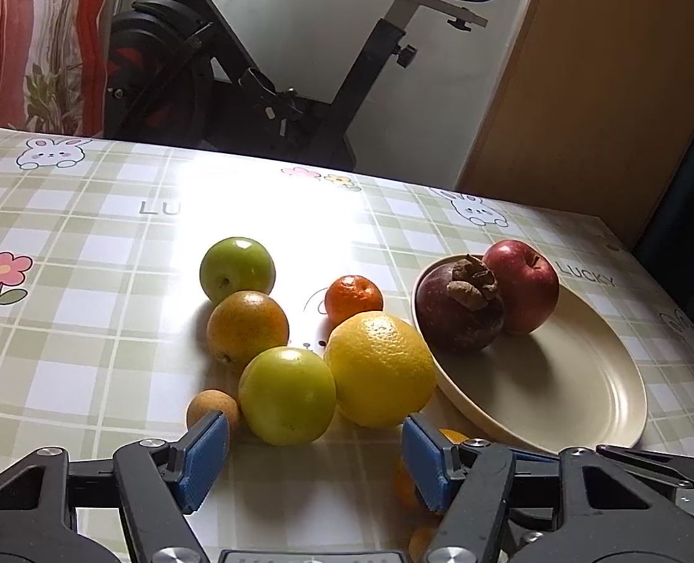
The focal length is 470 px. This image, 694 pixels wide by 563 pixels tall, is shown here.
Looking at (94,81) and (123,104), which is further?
(123,104)

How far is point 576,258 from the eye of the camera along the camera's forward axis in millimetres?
497

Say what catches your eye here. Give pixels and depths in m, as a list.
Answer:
- yellow-green round fruit (287, 396): 0.195 m

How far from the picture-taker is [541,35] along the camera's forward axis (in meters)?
0.553

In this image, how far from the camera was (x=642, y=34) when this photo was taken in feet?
1.636

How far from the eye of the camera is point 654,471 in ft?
0.551

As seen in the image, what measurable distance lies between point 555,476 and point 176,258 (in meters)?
0.278

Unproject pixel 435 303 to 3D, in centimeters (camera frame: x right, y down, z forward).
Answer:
(5.3, 1.3, 27.5)

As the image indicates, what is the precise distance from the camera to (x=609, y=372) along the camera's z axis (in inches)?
12.59

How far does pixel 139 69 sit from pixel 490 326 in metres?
1.151

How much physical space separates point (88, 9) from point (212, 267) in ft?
3.158

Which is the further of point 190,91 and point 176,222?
point 190,91

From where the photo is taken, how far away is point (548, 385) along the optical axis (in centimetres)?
29.9

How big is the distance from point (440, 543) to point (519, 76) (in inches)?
26.42

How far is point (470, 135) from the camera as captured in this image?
49.69 inches

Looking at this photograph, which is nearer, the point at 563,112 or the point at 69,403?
the point at 69,403

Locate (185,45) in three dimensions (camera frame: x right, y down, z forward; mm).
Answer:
(-376, -572, 971)

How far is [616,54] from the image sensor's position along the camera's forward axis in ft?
1.735
